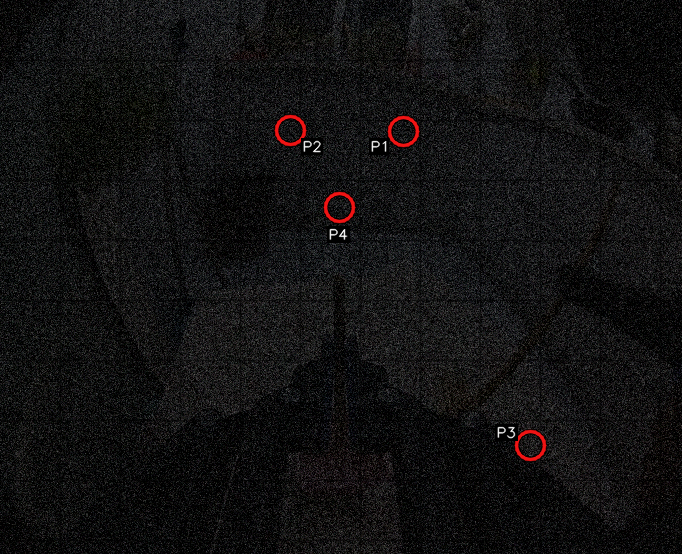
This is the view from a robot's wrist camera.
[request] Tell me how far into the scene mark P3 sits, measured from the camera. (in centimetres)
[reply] 25.8cm
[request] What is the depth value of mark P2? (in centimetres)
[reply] 94.9cm
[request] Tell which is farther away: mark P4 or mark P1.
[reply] mark P4
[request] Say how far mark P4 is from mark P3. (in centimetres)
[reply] 114.8cm
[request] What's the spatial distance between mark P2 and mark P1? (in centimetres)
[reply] 48.4cm
